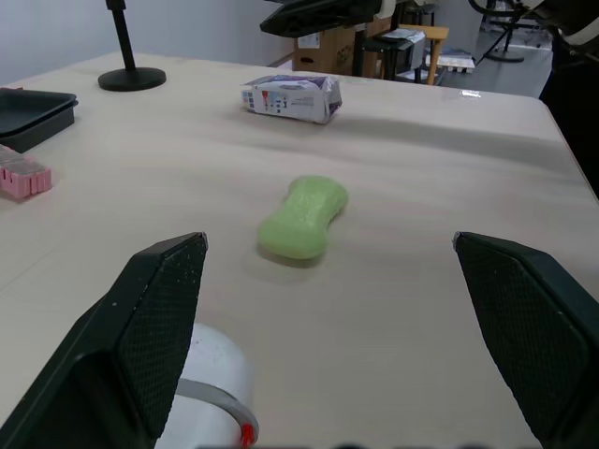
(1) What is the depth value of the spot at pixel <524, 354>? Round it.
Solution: 3 inches
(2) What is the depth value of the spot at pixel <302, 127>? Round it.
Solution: 18 inches
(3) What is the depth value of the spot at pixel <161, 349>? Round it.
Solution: 3 inches
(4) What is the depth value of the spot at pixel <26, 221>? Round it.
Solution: 11 inches
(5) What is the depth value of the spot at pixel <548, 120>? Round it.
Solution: 19 inches
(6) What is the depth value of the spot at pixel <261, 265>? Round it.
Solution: 10 inches
